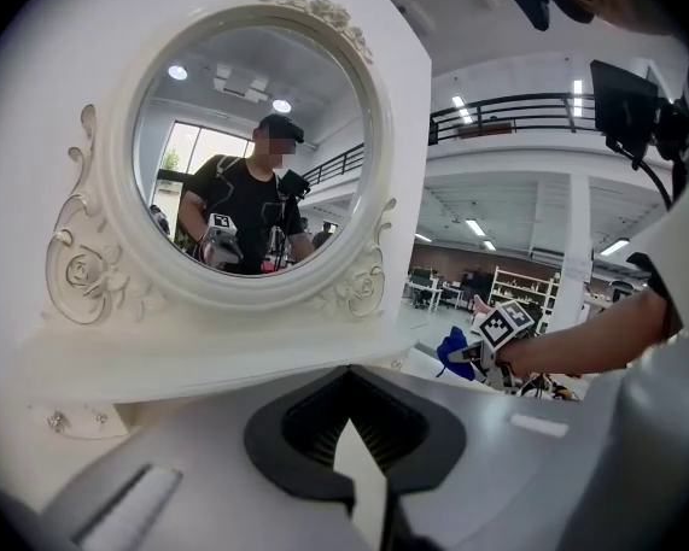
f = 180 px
Input: Give me the range from the camera to the cloth seen at (454,365).
(A) 20.7 centimeters
(B) 36.4 centimeters
Output: (B)
Input: Give me the range from the camera to point (497,268).
(A) 1356.8 centimeters
(B) 246.0 centimeters
(C) 767.9 centimeters
(D) 434.6 centimeters
Output: (D)
Input: Give me the range from the camera to point (249,308).
(A) 17.8 centimeters
(B) 27.1 centimeters
(C) 41.3 centimeters
(D) 62.9 centimeters
Output: (B)
Input: Give me the range from the camera to point (437,261).
(A) 517.9 centimeters
(B) 1093.5 centimeters
Output: (A)
Input: Give me the range from the camera to point (488,379).
(A) 28.8 centimeters
(B) 56.7 centimeters
(C) 111.7 centimeters
Output: (A)
